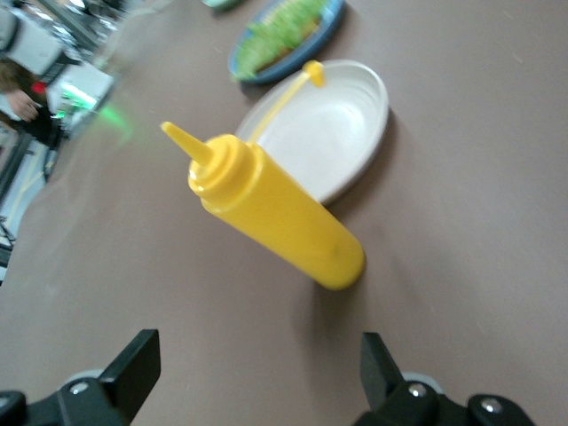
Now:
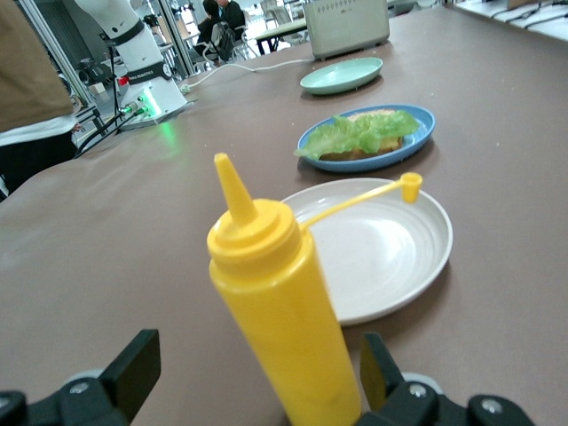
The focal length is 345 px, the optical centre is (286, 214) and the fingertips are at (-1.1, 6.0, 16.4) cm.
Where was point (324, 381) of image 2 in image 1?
[322, 240]
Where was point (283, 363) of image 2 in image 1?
[286, 242]
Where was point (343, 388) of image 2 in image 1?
[339, 240]
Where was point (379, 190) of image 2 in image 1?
[298, 85]
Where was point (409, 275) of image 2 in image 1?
[364, 138]
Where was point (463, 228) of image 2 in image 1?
[395, 77]
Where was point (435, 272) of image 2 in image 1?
[382, 126]
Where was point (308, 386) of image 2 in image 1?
[314, 250]
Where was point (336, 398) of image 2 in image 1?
[337, 248]
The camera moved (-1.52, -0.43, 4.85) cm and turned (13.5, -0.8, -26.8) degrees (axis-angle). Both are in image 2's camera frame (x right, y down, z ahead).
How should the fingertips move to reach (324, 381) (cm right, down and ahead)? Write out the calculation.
Match in image 1: (322, 240)
Lens distortion: small
With the camera's turn undone = (322, 240) rotated by (-13.5, 0.8, 26.8) degrees = (293, 338)
Disparity in y = 338 - 381 = -43 px
Pixels from centre = 338 - 214 = 124 px
Depth = (focal length * move down - pixels from centre * move ahead) / disparity = (345 * (-0.43) - 124 * 4.85) / (-43) = (-148.35 - 601.4) / (-43) = -749.75 / (-43) = 17.4 cm
Right of the camera = (x - centre x) * depth / focal length = (324 - 286) * 17.4 / 345 = 1.9 cm
Down from the camera = (y - centre y) * depth / focal length = (381 - 214) * 17.4 / 345 = 8.4 cm
From the fingertips = (right, down, depth) - fingertips = (1.9, 8.4, 17.4) - (-1.1, 6.0, 16.4) = (3.0, 2.4, 1.0) cm
Would the fingertips close on that exact spot? no
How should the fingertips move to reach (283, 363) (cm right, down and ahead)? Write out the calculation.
Match in image 1: (286, 242)
Lens distortion: small
With the camera's turn undone = (286, 242) rotated by (-13.5, 0.8, 26.8) degrees = (258, 322)
Disparity in y = 322 - 363 = -41 px
Pixels from centre = 322 - 214 = 108 px
Depth = (focal length * move down - pixels from centre * move ahead) / disparity = (345 * (-0.43) - 108 * 4.85) / (-41) = (-148.35 - 523.8) / (-41) = -672.15 / (-41) = 16.4 cm
Right of the camera = (x - centre x) * depth / focal length = (283 - 286) * 16.4 / 345 = -0.1 cm
Down from the camera = (y - centre y) * depth / focal length = (363 - 214) * 16.4 / 345 = 7.1 cm
From the fingertips = (right, down, depth) - fingertips = (-0.1, 7.1, 16.4) - (-1.1, 6.0, 16.4) = (1.0, 1.1, 0.0) cm
Would the fingertips close on that exact spot? maybe
